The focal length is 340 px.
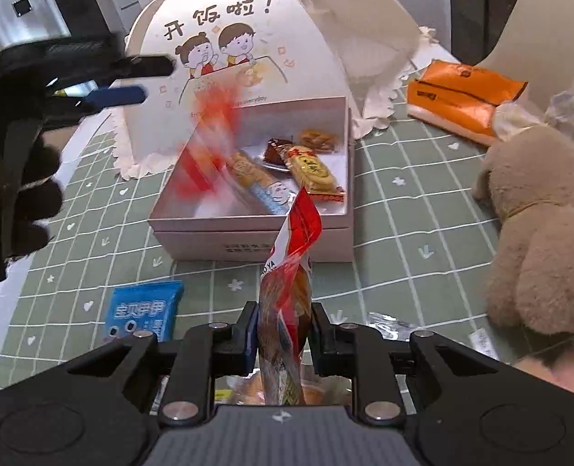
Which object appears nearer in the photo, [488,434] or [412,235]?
[488,434]

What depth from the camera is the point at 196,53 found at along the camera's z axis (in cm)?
44.7

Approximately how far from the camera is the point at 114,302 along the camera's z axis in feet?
1.098

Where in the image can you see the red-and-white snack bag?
(287, 287)

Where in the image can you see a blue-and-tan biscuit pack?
(262, 183)

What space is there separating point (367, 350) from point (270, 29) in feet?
1.550

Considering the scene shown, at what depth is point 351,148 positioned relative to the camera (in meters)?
0.371

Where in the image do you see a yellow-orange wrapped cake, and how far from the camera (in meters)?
(313,170), 0.369 meters

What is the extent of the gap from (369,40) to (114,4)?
416.0 cm

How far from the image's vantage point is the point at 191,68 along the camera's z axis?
1.494ft

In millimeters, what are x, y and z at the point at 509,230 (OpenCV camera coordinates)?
(183, -1, 239)

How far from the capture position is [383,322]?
277 mm

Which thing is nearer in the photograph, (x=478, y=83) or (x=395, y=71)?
(x=478, y=83)

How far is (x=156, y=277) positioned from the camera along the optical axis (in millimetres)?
362

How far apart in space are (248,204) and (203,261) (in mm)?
79

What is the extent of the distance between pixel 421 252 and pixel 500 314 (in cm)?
10.3

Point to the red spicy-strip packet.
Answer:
[209,140]

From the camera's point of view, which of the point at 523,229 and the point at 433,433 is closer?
the point at 433,433

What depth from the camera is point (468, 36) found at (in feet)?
4.802

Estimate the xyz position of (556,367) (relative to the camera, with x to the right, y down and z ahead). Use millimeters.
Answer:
(190, 95, 171)

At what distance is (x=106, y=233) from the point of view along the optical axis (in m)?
0.431

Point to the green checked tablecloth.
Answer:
(407, 213)

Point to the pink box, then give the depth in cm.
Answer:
[253,236], 31.2 cm
